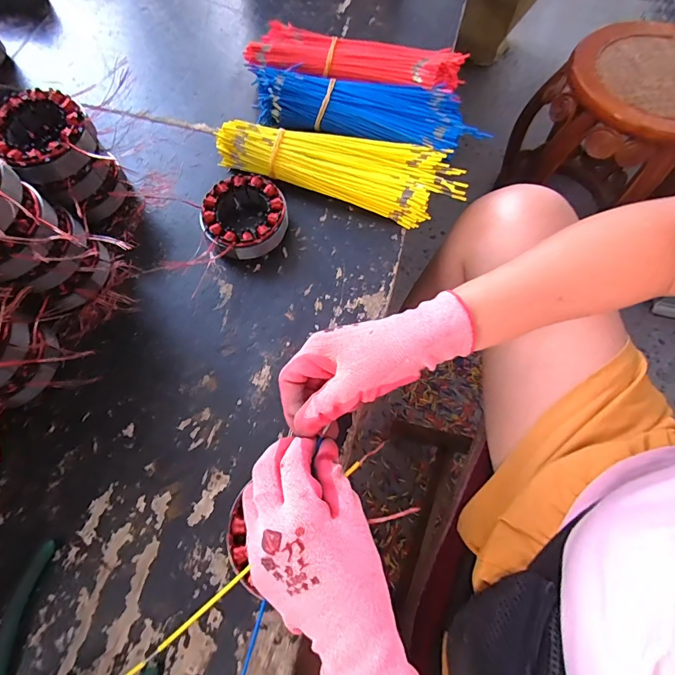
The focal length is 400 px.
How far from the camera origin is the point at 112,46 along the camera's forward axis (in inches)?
20.20

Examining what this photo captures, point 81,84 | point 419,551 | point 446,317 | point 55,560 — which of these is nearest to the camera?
point 446,317

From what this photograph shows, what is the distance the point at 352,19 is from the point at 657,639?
2.307 ft

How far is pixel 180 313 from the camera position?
396 mm

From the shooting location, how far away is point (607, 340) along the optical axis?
1.453 ft

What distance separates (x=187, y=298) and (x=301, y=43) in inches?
13.79

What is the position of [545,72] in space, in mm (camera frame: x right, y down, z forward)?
(631, -817, 1235)

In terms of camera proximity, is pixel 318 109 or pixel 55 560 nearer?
pixel 55 560

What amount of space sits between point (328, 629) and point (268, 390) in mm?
183

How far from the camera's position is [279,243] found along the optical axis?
419 millimetres

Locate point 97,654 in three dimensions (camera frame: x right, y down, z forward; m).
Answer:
(-0.180, 0.235, 0.299)

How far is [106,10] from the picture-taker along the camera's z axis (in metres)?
0.542

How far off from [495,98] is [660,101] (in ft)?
2.270

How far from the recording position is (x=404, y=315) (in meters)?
0.298

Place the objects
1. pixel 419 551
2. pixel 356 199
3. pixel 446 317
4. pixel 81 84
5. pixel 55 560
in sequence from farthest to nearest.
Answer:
pixel 419 551 → pixel 81 84 → pixel 356 199 → pixel 55 560 → pixel 446 317

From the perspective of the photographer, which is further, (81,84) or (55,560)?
(81,84)

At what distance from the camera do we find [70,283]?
1.181 feet

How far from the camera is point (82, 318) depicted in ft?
1.277

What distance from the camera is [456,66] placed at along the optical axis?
477mm

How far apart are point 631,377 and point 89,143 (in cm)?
57.9

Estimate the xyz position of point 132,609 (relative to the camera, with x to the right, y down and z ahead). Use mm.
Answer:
(-161, 209, 311)

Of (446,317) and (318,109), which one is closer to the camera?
(446,317)

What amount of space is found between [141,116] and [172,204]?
143 mm
